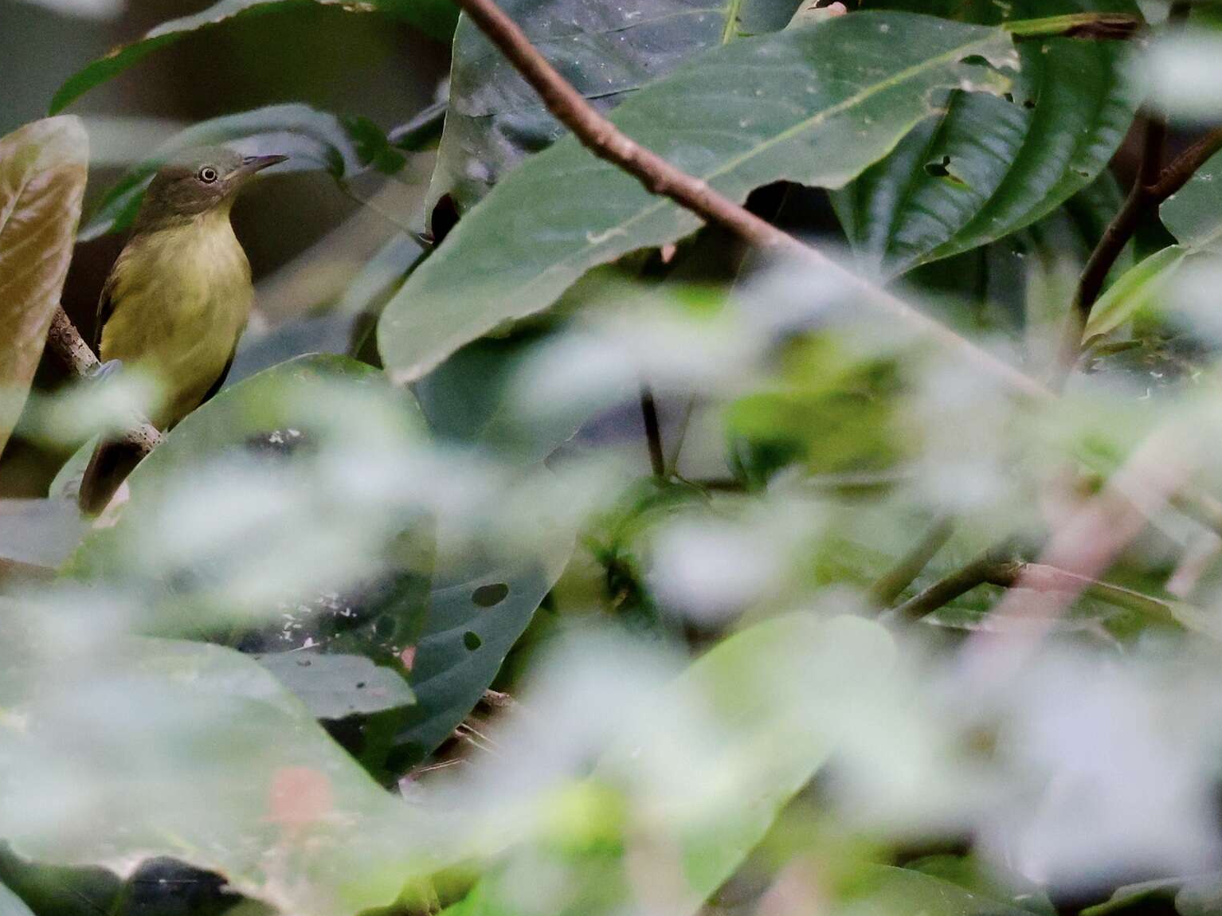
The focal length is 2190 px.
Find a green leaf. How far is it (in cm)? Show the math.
Location: (702, 136)
Edge pixels: (379, 322), (996, 29)
Size in pixels = sqrt((996 - 379)**2 + (322 - 29)**2) = 683 px
Physical size ~ 21.1 cm
Depth = focal length * physical size / size in pixels = 2190 * 21.1 / 683 = 67.7 cm
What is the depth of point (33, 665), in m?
0.637
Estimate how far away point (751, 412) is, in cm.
61.4
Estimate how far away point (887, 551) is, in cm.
68.3
